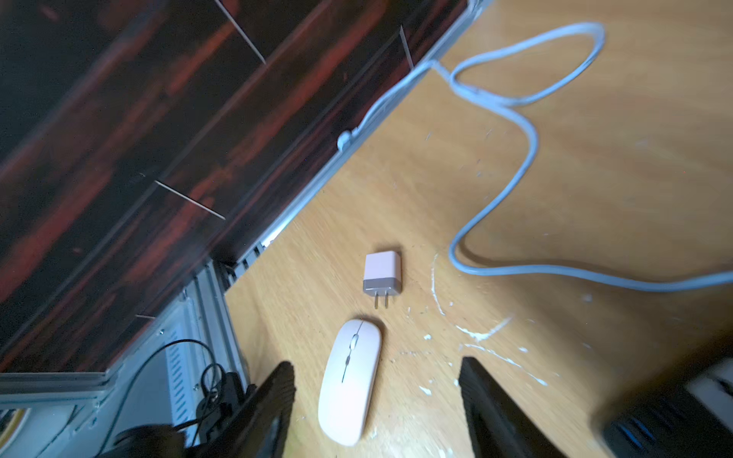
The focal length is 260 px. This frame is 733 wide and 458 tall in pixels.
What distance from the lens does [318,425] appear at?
28.3cm

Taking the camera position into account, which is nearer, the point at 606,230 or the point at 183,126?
the point at 606,230

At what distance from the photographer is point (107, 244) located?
37.7 centimetres

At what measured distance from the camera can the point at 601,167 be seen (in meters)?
0.264

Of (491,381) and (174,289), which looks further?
(174,289)

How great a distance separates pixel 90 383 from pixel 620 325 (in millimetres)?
780

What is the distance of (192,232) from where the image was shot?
44.0 cm

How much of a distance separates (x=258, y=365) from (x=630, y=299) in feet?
1.351

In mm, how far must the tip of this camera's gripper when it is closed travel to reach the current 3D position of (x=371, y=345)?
193

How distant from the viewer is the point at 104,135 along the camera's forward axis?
314 mm

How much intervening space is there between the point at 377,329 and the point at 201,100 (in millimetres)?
367

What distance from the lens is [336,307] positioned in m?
0.333

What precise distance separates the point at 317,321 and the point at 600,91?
0.429 m

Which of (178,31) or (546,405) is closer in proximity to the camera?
(546,405)

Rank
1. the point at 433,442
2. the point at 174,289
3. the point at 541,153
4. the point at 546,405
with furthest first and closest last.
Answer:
1. the point at 174,289
2. the point at 541,153
3. the point at 433,442
4. the point at 546,405

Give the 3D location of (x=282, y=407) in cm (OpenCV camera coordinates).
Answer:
(-3.2, 6.0, 9.1)

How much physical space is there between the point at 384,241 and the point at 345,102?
0.275m

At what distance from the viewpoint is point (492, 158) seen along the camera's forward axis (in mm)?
321

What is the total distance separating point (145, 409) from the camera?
397 millimetres

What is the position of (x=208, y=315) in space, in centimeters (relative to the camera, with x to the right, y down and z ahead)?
(-27.3, 13.8, 42.9)

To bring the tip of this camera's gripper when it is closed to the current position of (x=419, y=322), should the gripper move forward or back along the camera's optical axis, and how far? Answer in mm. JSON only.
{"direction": "forward", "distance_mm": 186}

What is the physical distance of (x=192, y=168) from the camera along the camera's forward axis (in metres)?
0.389

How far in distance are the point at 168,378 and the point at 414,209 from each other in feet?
1.481

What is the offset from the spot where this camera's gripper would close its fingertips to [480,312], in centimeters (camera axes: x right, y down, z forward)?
(10.5, 2.9, 16.4)

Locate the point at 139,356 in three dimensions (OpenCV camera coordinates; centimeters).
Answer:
(-41.4, 21.6, 45.7)

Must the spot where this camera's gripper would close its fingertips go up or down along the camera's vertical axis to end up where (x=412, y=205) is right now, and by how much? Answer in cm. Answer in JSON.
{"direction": "up", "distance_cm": 7.7}

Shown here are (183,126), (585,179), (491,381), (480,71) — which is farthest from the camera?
(480,71)
